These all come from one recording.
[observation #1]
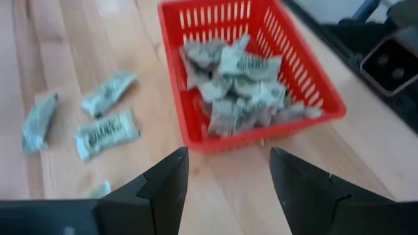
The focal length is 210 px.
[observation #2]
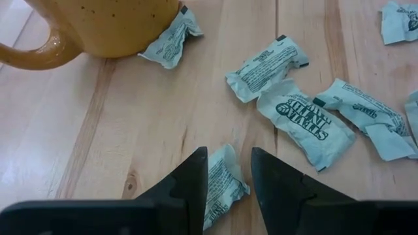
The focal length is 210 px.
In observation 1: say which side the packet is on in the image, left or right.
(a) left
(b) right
a
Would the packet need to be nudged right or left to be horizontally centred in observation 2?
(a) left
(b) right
a
